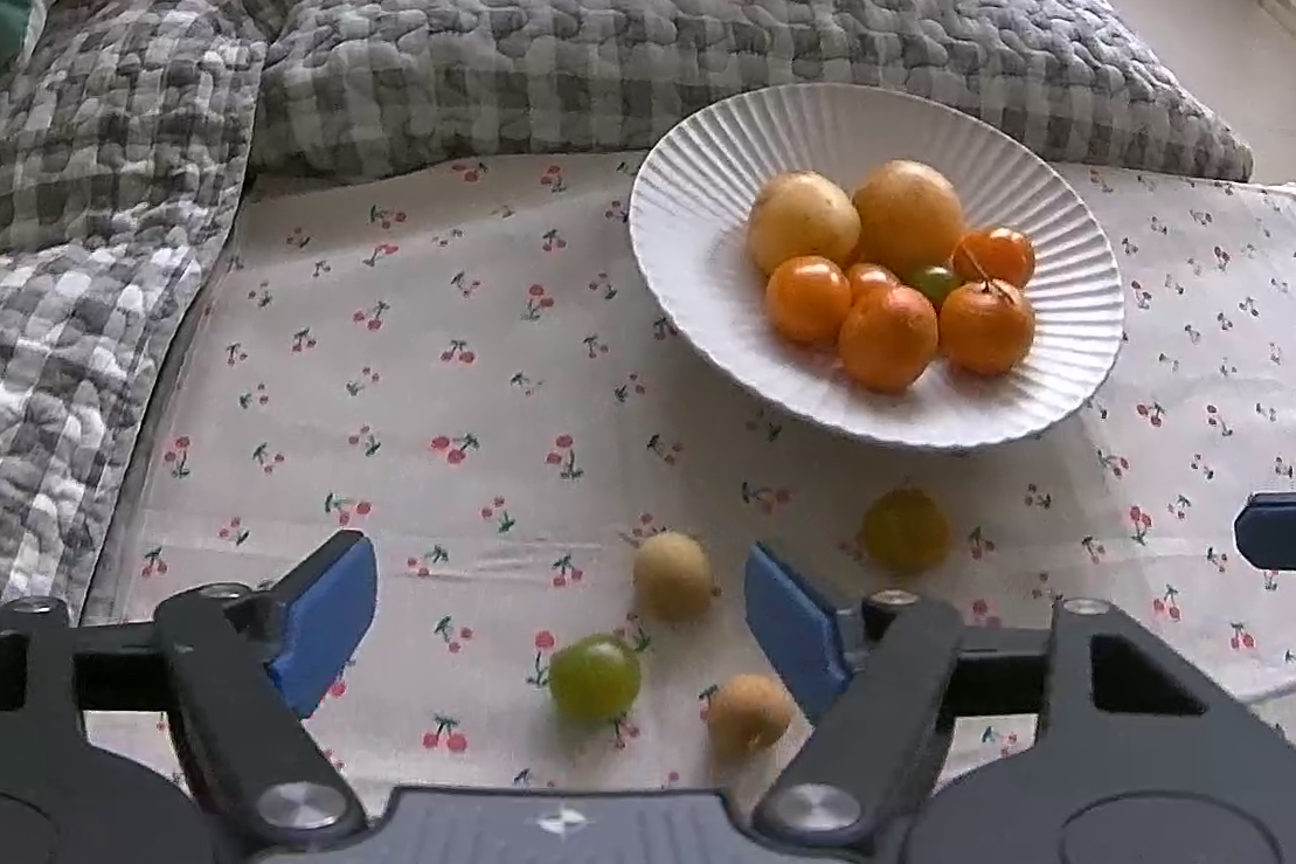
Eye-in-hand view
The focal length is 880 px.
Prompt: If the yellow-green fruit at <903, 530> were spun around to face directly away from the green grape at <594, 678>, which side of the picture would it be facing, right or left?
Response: right

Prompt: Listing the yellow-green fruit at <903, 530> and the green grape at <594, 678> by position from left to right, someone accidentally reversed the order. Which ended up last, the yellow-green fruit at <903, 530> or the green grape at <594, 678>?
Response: the green grape

